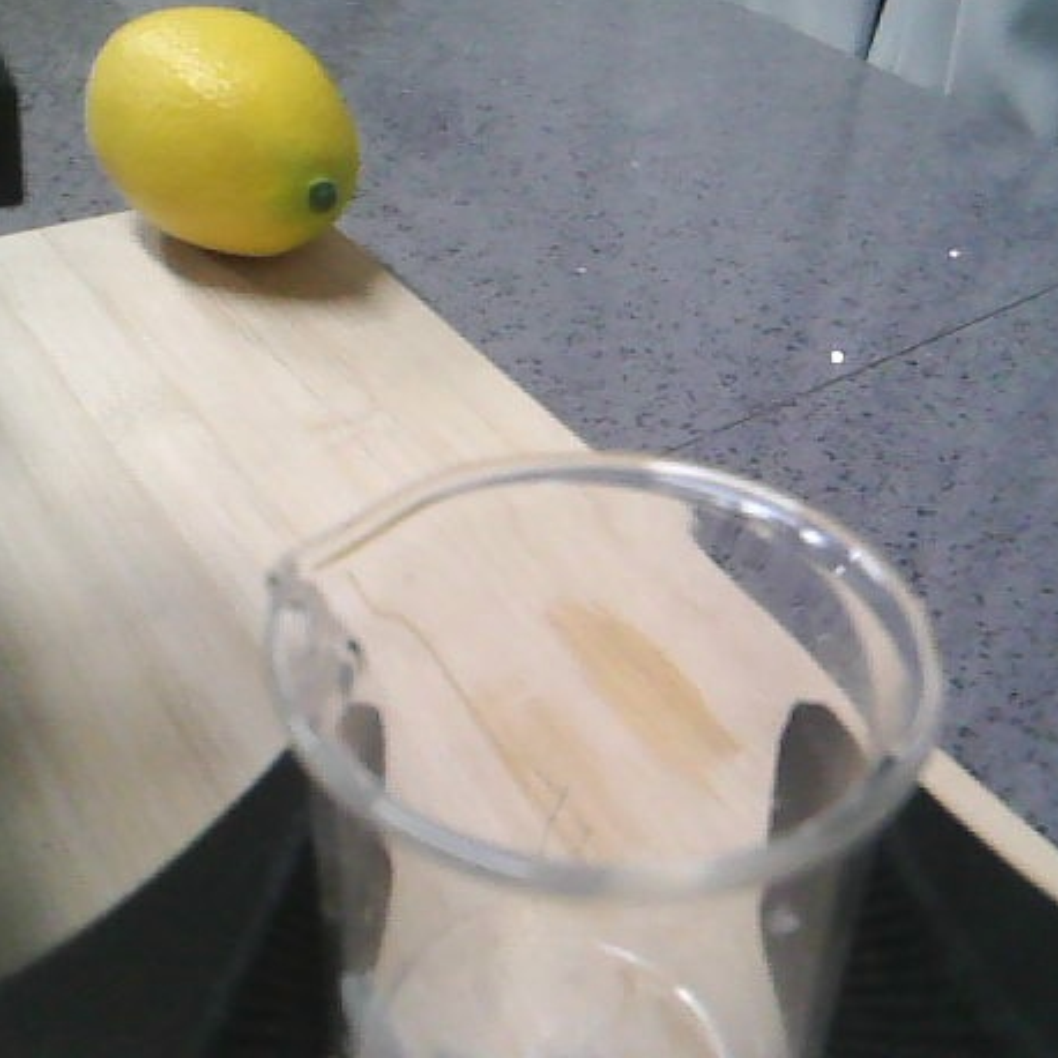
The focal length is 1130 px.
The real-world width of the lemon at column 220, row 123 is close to 3.0in.
